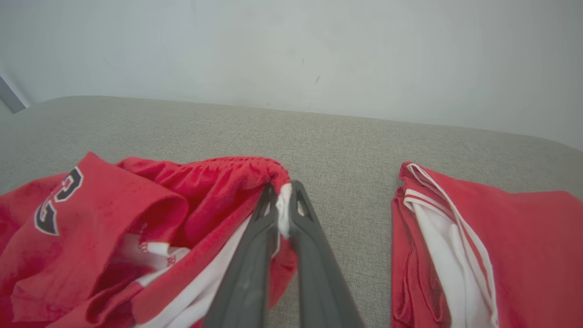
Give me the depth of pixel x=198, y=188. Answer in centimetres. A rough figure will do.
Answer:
It's roughly 10 cm from the lens.
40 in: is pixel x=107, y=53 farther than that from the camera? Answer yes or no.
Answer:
no
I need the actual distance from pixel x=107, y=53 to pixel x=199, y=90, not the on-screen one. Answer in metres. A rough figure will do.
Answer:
My estimate is 0.26 m.
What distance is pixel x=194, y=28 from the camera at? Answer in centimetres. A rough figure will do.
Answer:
Estimated at 47 cm.
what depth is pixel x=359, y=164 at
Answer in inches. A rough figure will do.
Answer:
Close to 10 in.
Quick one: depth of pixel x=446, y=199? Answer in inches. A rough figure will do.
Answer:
7 in.
